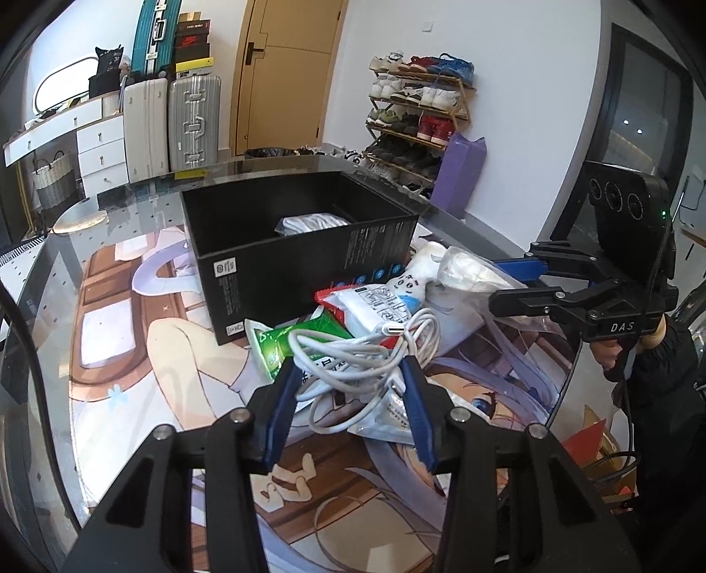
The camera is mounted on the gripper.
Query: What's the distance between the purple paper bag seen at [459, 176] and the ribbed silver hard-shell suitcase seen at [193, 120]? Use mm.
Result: 1624 millimetres
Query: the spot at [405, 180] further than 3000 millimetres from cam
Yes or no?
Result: No
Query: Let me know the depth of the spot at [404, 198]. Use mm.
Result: 500 millimetres
